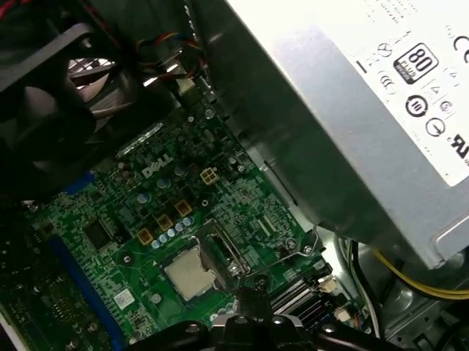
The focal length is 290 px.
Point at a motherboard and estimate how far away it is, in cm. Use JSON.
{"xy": [176, 221], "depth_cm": 22.6}
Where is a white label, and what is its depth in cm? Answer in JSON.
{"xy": [406, 45], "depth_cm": 8.7}
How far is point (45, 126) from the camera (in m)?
0.12
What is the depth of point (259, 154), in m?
0.24
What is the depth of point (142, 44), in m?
0.15
